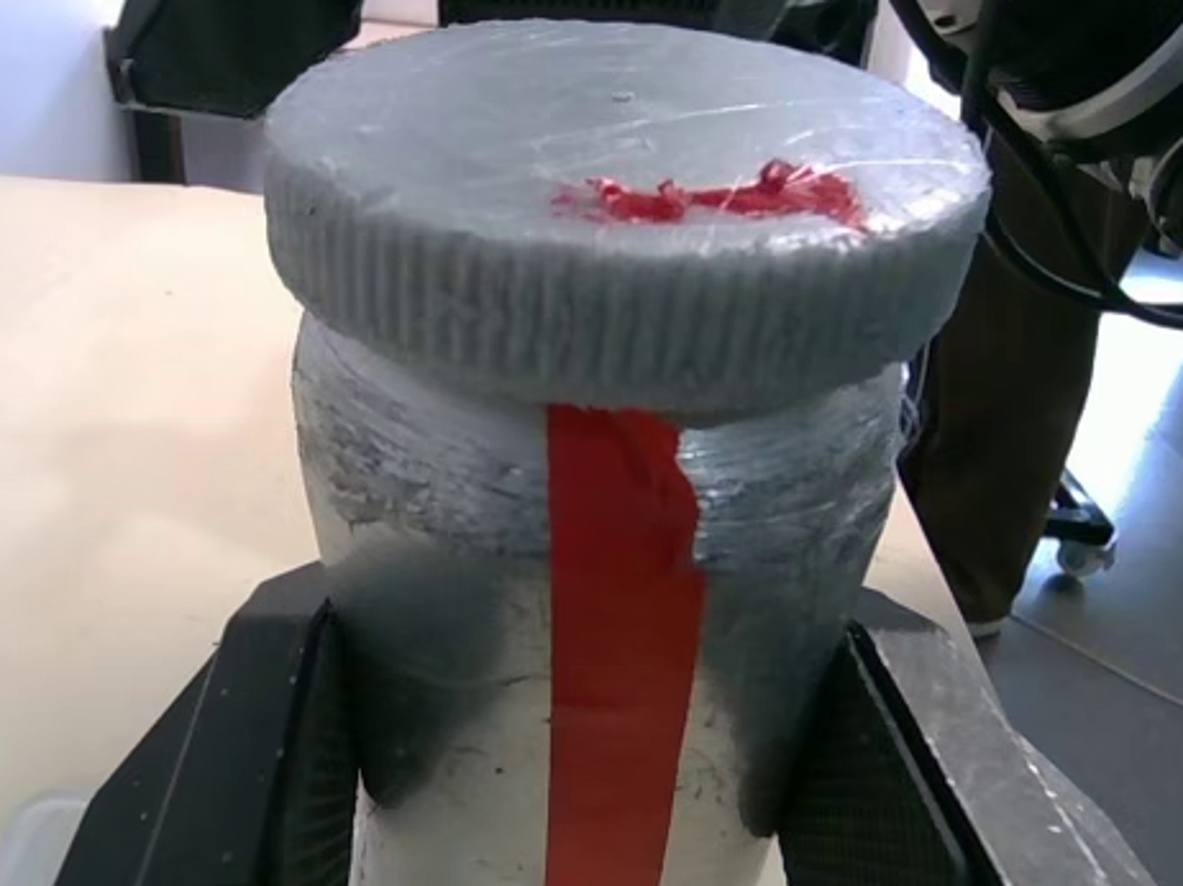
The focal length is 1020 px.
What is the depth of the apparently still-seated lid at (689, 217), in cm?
6.2
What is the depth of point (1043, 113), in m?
0.28
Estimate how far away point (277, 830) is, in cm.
6.2
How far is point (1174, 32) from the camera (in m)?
0.25
